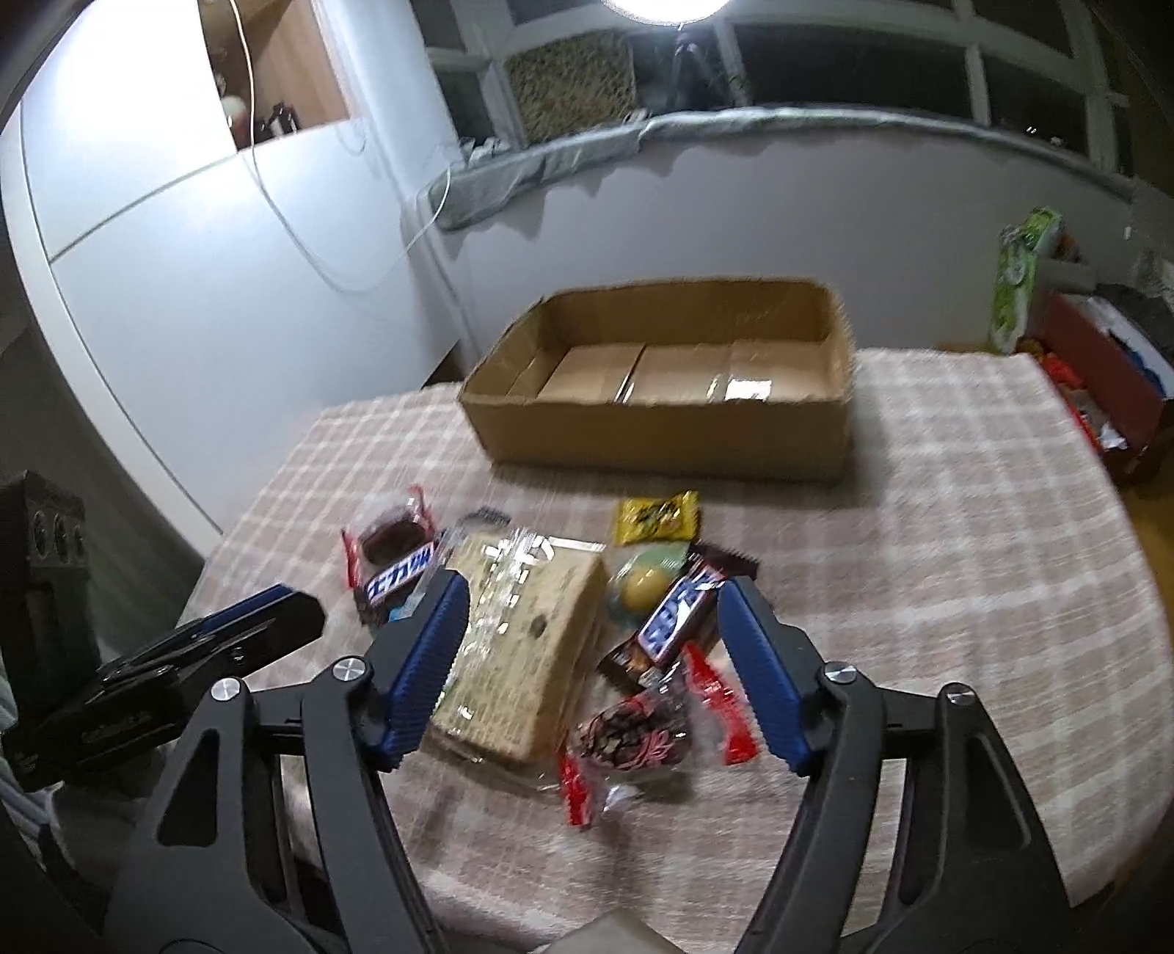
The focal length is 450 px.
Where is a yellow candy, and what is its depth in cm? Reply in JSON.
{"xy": [656, 517], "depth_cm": 25.7}
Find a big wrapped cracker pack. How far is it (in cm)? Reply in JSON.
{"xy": [521, 646], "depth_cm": 18.3}
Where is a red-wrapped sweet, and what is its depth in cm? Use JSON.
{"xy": [630, 734], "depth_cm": 15.1}
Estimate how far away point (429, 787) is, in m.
0.171
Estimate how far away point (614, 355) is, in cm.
40.6
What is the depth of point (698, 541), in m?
0.246
